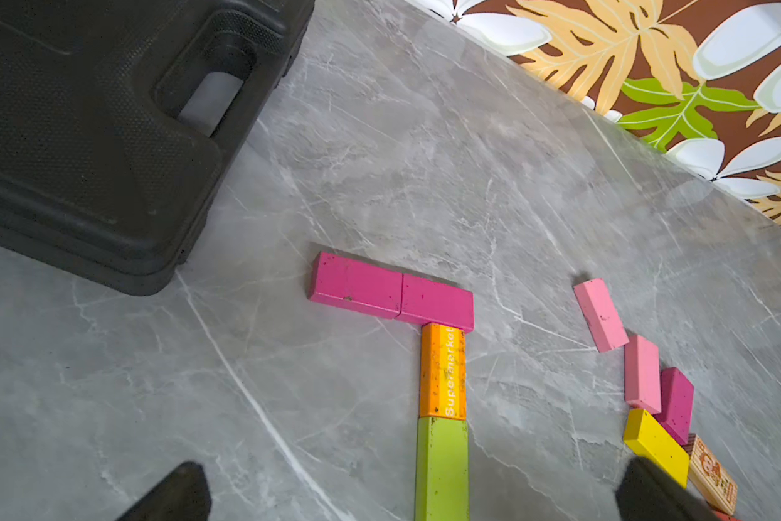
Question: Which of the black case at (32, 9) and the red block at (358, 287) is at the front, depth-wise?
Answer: It's the black case.

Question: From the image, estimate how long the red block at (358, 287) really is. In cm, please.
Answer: It comes to about 6.0 cm.

